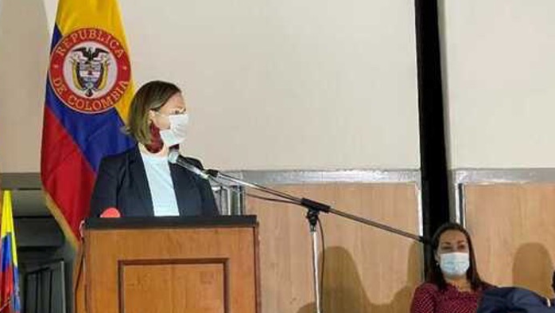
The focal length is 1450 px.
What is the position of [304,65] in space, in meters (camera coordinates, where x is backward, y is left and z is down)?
(-7.45, -0.14, -0.47)

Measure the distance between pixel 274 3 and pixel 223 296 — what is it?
335cm

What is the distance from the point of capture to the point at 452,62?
7554mm

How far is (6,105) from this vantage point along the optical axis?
7.32 metres

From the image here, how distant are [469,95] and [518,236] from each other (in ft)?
2.53

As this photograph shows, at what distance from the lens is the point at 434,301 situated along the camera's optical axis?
6.38 meters

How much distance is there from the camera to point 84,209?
22.5 feet

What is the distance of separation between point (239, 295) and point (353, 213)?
3083 millimetres

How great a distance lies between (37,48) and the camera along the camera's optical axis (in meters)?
7.37

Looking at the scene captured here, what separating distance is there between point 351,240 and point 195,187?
2.35m

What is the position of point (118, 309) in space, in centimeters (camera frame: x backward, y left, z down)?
(-432, 47, 45)

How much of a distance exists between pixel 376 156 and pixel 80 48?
1.62 m

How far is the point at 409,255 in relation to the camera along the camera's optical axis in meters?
7.44

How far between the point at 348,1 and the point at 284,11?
34 centimetres

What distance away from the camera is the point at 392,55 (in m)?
7.52

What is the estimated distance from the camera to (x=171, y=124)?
501 centimetres

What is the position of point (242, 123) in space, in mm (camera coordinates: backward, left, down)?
(-7396, 177, -171)

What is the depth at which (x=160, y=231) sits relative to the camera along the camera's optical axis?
4.36 meters
